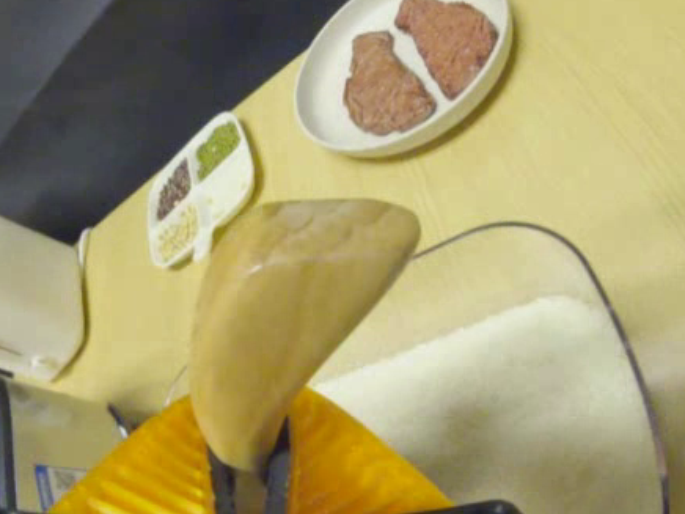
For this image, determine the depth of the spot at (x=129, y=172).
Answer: 72.5cm
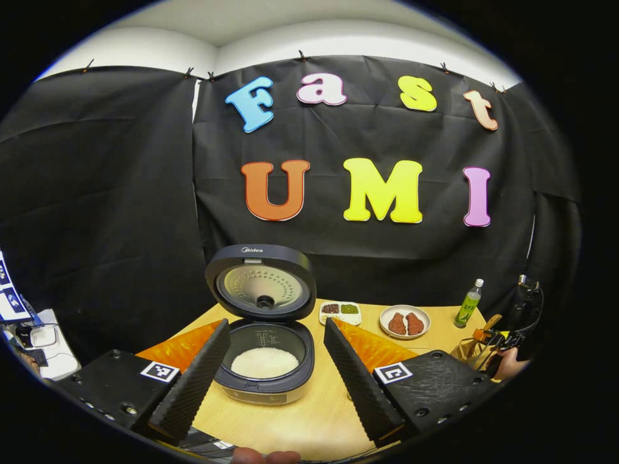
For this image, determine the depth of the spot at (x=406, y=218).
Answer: 77.8cm
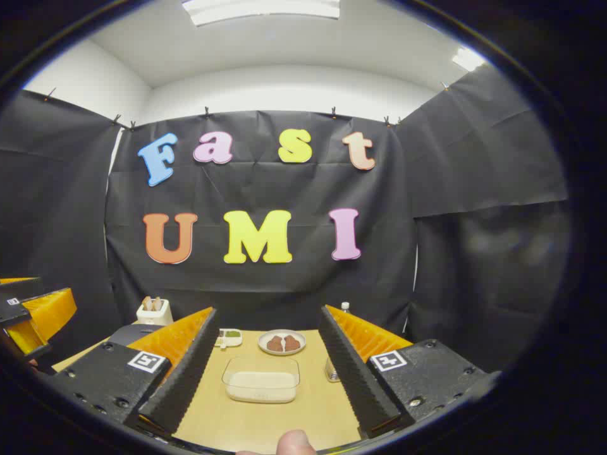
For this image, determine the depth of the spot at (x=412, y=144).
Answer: 118.0cm
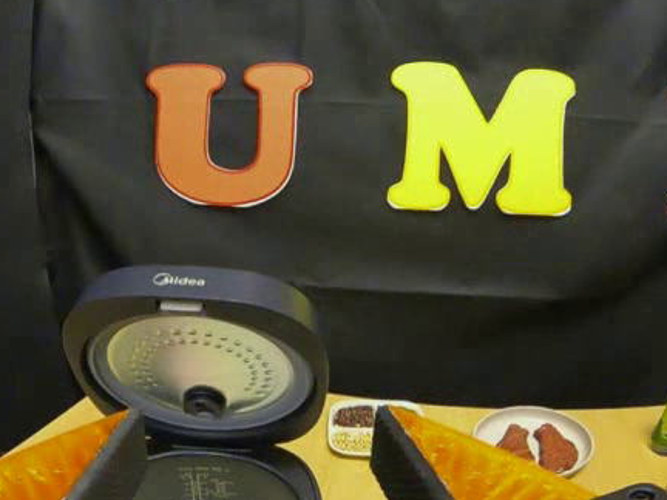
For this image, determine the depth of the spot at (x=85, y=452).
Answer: 10.8cm
